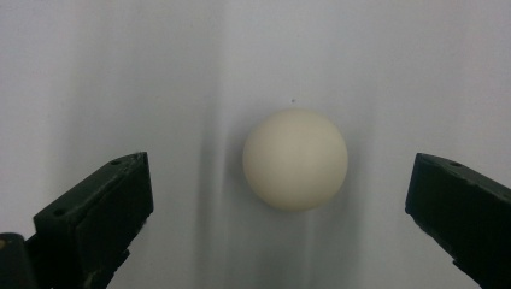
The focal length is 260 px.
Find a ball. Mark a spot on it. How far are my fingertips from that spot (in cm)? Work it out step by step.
Where the fingertips would meet: pixel (277, 162), depth ≈ 11.4 cm
Ball: pixel (295, 159), depth ≈ 8.8 cm
Ahead = object depth - fingertip depth = 8.8 - 11.4 = -2.6 cm
Right of the fingertips ≈ 0.4 cm
Down from the fingertips ≈ -0.2 cm
Total distance = √(ahead² + right² + down²) = √((-2.6)² + 0.4² + (-0.2)²) = 2.6 cm
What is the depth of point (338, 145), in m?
0.094
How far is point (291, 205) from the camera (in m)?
0.094
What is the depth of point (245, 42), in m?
0.128
